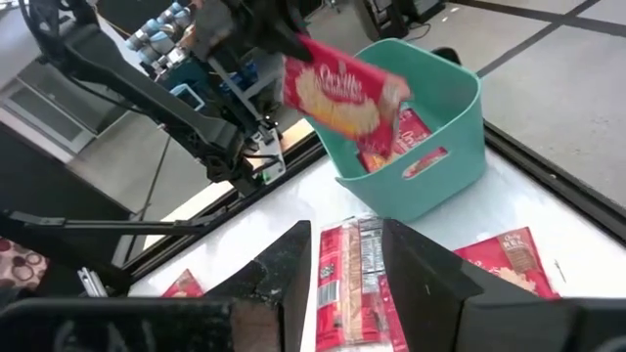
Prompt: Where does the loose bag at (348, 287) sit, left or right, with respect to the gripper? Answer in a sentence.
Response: Relative to the end effector, the loose bag at (348, 287) falls on the right.

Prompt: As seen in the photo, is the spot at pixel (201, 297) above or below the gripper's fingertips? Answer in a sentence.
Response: The spot at pixel (201, 297) appears below the gripper's fingertips in the photo.

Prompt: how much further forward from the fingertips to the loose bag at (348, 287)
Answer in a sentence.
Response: To be level with the loose bag at (348, 287), the gripper must still advance 20.7cm.

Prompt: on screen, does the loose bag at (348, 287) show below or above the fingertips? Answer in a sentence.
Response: The loose bag at (348, 287) appears below the fingertips in the frame.

